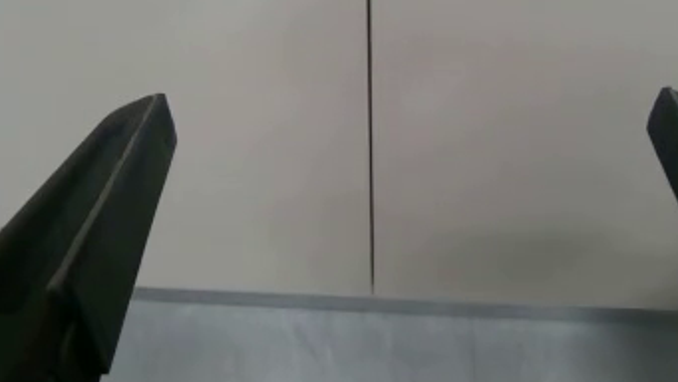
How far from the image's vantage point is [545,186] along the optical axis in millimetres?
537

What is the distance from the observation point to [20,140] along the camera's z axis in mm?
560

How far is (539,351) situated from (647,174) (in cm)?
30.3

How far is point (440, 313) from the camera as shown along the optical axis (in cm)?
77.9

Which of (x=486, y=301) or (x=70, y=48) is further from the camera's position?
(x=486, y=301)

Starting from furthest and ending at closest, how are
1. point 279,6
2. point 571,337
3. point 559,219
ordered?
point 571,337, point 559,219, point 279,6

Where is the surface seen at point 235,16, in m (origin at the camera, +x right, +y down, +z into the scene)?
(-0.071, -0.120, 0.441)

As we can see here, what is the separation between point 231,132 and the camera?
523mm

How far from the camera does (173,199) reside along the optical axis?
1.961ft

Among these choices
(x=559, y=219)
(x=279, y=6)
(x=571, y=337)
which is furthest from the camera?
(x=571, y=337)

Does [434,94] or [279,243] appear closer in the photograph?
[434,94]

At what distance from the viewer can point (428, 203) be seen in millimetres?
565

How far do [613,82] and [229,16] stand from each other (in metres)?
0.274

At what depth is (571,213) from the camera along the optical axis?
0.560m

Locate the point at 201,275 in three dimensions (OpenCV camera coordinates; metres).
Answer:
(-0.140, 0.085, 0.682)

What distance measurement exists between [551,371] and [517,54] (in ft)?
1.413

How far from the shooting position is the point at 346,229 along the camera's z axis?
603 mm

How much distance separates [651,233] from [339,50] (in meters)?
0.333

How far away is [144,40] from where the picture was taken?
0.465 metres

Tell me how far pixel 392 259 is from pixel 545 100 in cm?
23.2

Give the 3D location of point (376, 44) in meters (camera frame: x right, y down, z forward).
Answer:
(0.026, -0.102, 0.445)

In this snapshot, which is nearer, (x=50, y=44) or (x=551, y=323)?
(x=50, y=44)

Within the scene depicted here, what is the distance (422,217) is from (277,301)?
0.923ft
